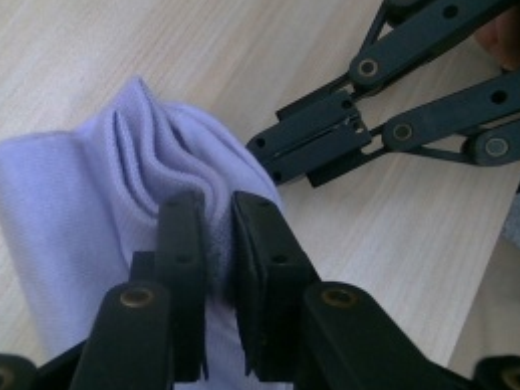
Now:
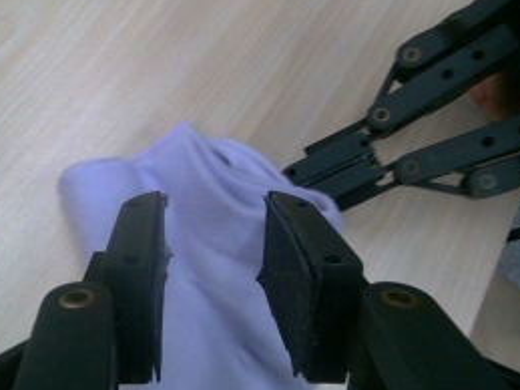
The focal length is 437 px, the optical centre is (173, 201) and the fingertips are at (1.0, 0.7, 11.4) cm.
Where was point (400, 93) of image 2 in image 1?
[391, 39]
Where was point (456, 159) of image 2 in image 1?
[459, 120]
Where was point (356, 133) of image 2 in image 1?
[337, 92]
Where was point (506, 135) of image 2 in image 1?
out of view
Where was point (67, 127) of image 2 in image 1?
out of view
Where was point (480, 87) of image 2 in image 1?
[489, 26]
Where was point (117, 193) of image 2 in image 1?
[58, 175]
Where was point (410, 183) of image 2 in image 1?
[401, 151]
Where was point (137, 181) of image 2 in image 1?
[82, 159]
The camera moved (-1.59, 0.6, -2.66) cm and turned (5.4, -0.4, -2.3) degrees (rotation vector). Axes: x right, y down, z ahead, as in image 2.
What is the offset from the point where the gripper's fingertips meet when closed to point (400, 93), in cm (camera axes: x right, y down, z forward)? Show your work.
Match in image 1: (391, 39)
Lens distortion: small
With the camera's turn undone = (391, 39) rotated by (-5.4, 0.4, 2.3) degrees = (394, 93)
Disparity in x = 394 - 400 = -6 px, too small to triangulate
Estimated depth ≈ 14.7 cm
Right of the camera = (x - centre x) * depth / focal length = (400 - 173) * 14.7 / 437 = 7.6 cm
Down from the camera = (y - centre y) * depth / focal length = (93 - 201) * 14.7 / 437 = -3.6 cm
From the fingertips = (right, down, depth) - fingertips = (7.6, -3.6, 14.7) - (1.0, 0.7, 11.4) = (6.6, -4.3, 3.3) cm
If I closed now, would that point be between the fingertips? no
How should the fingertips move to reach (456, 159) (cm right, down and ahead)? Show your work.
Match in image 1: (459, 120)
Lens distortion: small
With the camera's turn undone = (459, 120) rotated by (-5.4, 0.4, 2.3) degrees = (462, 173)
Disparity in y = 173 - 159 = 14 px
Pixels from centre = 173 - 201 = -28 px
Depth = (focal length * move down - pixels from centre * move ahead) / disparity = (437 * 0.6 - (-28) * (-2.66)) / 14 = (262.2 - 74.48) / 14 = 187.72 / 14 = 13.4 cm
Right of the camera = (x - centre x) * depth / focal length = (456 - 173) * 13.4 / 437 = 8.7 cm
Down from the camera = (y - centre y) * depth / focal length = (159 - 201) * 13.4 / 437 = -1.3 cm
From the fingertips = (right, down, depth) - fingertips = (8.7, -1.3, 13.4) - (1.0, 0.7, 11.4) = (7.7, -2.0, 2.0) cm
If I closed now, would that point be between the fingertips? no
